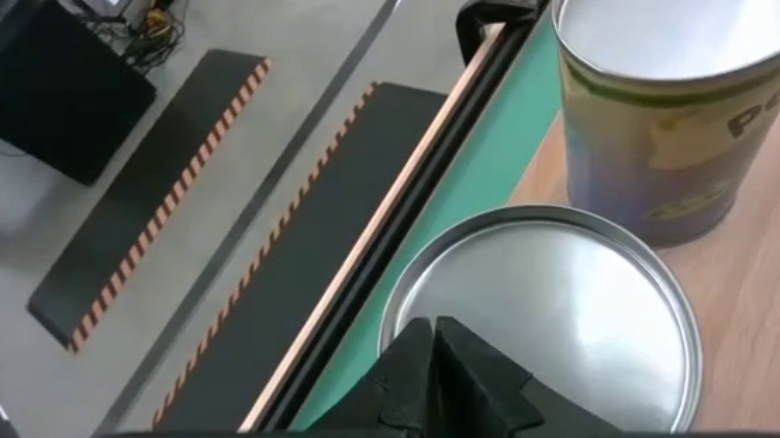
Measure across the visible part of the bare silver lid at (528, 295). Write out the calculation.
Actual size ≈ 7.7 cm
Edge pixels: (416, 258), (701, 352)
Size in the image = √((701 − 416)² + (352 − 258)²) = 300 px
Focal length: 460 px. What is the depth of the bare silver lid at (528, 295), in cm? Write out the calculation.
Depth = focal length × actual size ÷ size in the image = 460 × 7.7 ÷ 300 = 11.8 cm
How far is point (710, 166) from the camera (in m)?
0.14
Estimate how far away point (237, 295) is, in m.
1.55
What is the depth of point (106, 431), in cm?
155.4
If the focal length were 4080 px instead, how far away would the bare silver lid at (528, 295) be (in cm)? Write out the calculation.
Depth = focal length × actual size ÷ size in the image = 4080 × 7.7 ÷ 300 = 104.7 cm
